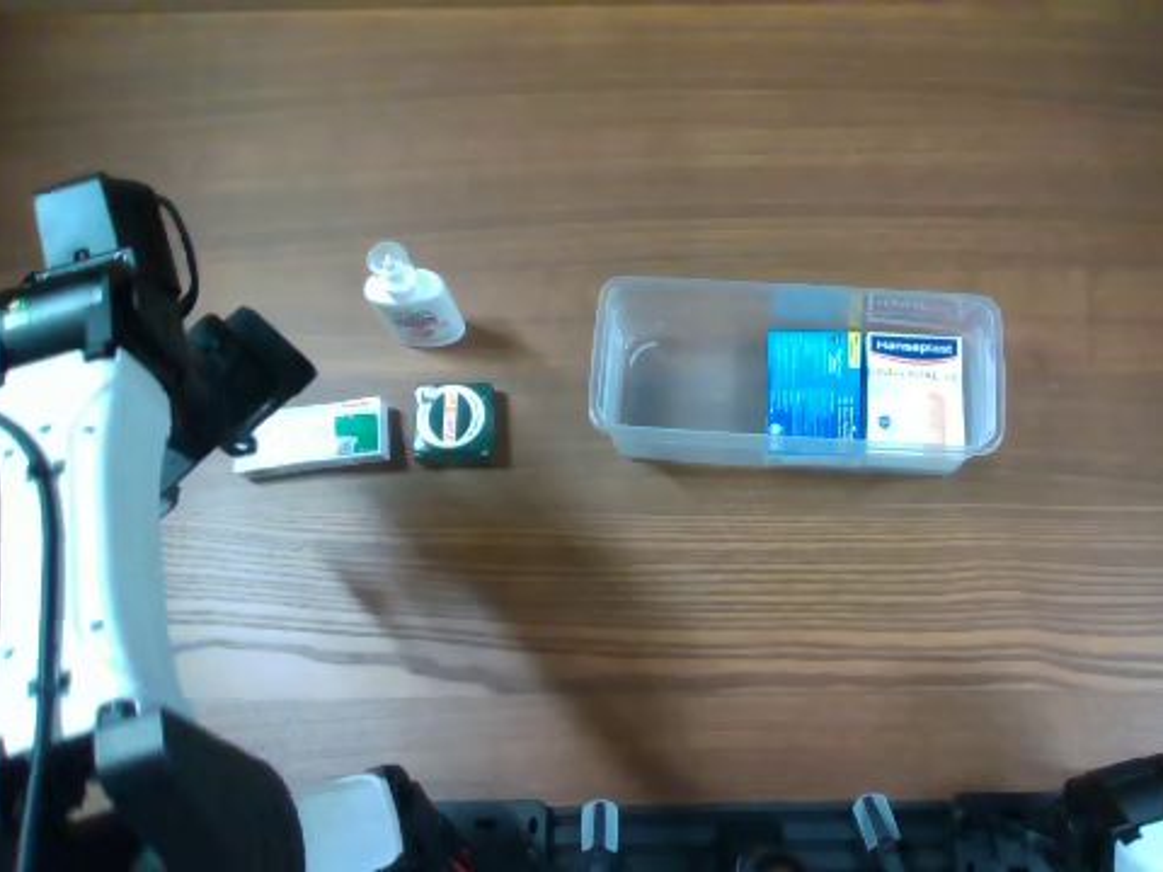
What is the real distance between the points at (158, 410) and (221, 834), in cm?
20.2
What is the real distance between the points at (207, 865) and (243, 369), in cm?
35.2
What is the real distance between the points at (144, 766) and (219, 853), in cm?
5.1
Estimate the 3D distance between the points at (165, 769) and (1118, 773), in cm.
56.6
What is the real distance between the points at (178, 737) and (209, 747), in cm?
2.5
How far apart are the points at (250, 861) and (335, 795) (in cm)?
19.7
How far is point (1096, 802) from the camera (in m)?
0.692
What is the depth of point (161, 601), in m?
0.469
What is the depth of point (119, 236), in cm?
57.6
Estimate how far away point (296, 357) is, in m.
0.714
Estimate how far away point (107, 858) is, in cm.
43.3
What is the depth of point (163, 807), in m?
0.399
